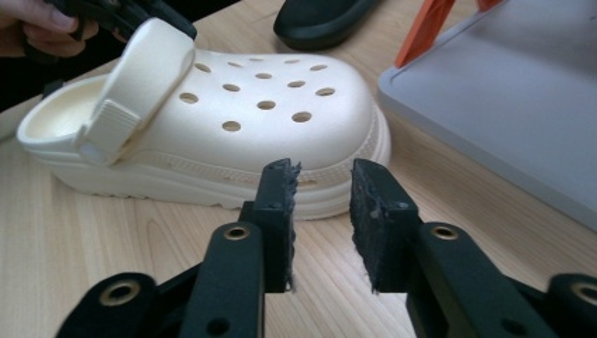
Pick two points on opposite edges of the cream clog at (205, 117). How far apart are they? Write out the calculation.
Real size ≈ 9.6 cm
Edges: (196, 203), (213, 53)
Size in pixels = √((213 - 196)² + (203 - 53)²) = 151 px
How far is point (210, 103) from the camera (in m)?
0.159
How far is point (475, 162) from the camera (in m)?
0.191
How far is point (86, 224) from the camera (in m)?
0.219
